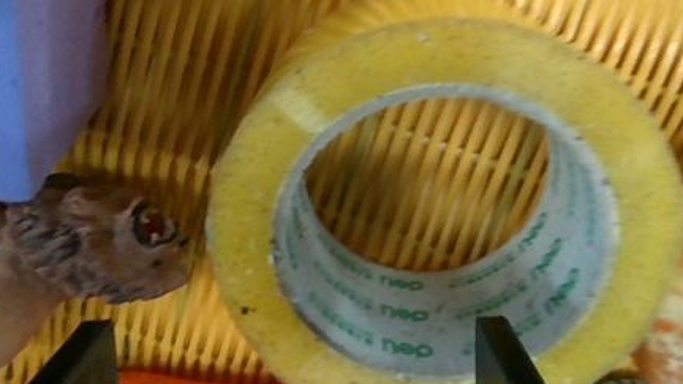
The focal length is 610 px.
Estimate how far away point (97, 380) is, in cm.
13.9
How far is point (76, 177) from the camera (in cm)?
18.6
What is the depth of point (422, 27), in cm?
13.2
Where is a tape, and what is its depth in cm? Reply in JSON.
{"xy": [373, 338], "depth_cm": 17.0}
